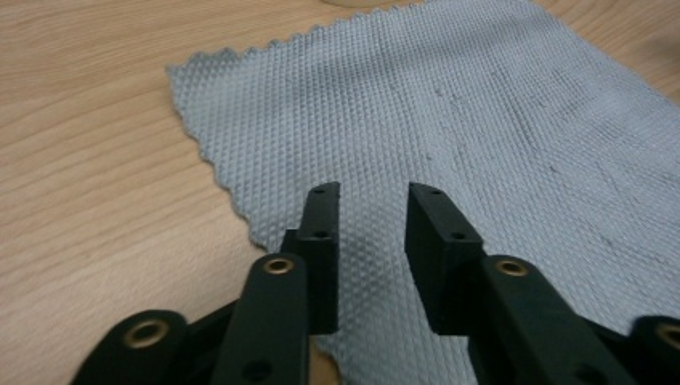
Locate the cloth and estimate the distance from the camera (millimeters). Don't guess: give "can't see it" if it isn't shown. <449, 127>, 159 millimeters
